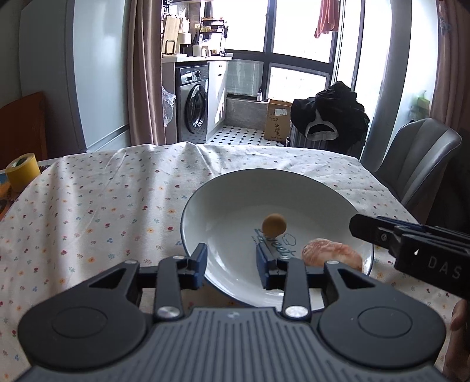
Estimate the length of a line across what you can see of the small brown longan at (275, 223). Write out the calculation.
Real size ~ 2.7 cm
Edge pixels: (263, 232), (284, 218)
Apparent size = sqrt((284 - 263)**2 + (232 - 218)**2) = 25 px
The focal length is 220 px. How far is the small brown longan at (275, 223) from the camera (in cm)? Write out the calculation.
Depth = focal length * real size / apparent size = 220 * 2.7 / 25 = 23.8 cm
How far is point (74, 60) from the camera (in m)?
0.54
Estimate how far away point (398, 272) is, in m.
0.20
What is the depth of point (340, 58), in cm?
181.8
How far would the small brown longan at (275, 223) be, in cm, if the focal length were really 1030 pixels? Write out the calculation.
Depth = focal length * real size / apparent size = 1030 * 2.7 / 25 = 111.2 cm
